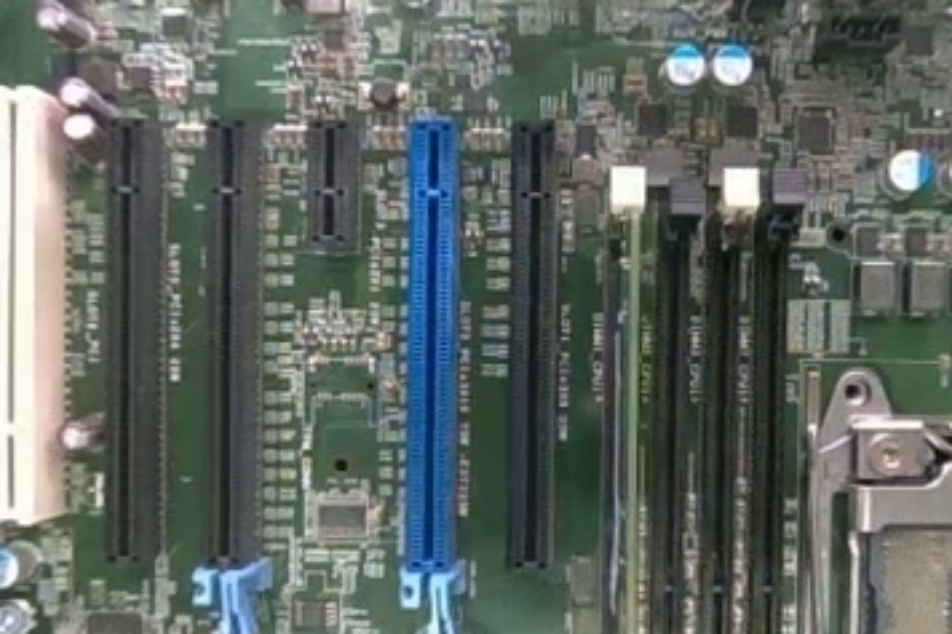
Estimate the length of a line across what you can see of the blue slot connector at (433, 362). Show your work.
True span ≈ 9.5 cm
Opposite edges: (428, 598), (439, 119)
Span in the image = sqrt((439 - 428)^2 + (598 - 119)^2) = 479 px
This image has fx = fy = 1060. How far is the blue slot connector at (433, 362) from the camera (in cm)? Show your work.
Depth = focal length * true span / span in the image = 1060 * 9.5 / 479 = 21.0 cm
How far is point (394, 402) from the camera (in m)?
0.220
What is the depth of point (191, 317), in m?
0.219
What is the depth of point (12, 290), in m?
0.206
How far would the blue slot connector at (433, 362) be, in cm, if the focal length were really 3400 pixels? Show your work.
Depth = focal length * true span / span in the image = 3400 * 9.5 / 479 = 67.4 cm
